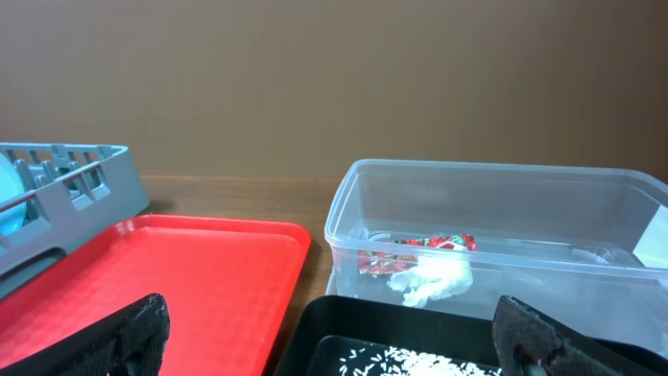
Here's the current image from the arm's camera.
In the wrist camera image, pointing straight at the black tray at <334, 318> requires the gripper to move down.
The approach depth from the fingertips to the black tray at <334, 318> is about 0.16 m.
